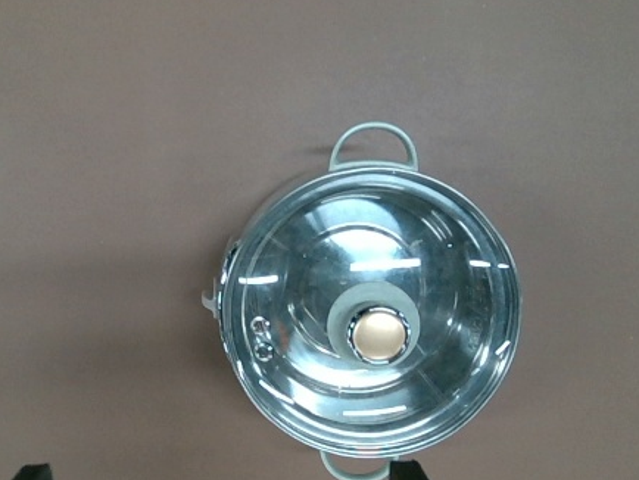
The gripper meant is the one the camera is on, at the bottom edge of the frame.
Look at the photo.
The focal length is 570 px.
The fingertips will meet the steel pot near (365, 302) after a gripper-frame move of 0.093 m to the right, 0.000 m up and 0.265 m forward.
